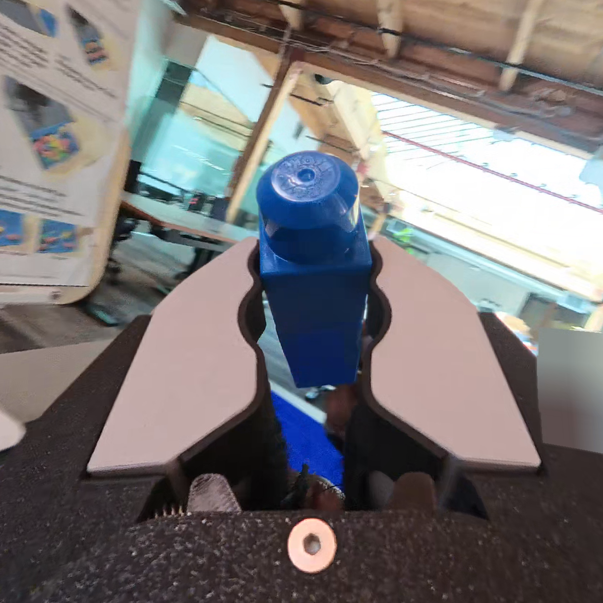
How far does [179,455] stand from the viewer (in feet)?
0.22

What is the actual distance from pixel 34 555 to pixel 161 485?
0.02 meters

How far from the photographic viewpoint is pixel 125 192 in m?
2.88

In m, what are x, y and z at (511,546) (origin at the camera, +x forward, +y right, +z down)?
(0.052, 0.026, 0.030)

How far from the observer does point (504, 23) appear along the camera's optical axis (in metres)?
3.27

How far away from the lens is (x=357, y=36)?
14.180ft

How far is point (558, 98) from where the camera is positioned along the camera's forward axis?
3734 millimetres

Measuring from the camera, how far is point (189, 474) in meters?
0.07

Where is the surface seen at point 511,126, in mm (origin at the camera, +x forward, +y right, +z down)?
(3949, 2187, -1843)

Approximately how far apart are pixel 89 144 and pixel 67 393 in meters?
0.45

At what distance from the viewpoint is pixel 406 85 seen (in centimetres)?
423.0

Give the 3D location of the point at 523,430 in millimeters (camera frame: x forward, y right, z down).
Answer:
(68, 37, 21)

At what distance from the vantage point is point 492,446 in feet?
0.22

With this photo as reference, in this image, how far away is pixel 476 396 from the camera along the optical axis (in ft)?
0.24
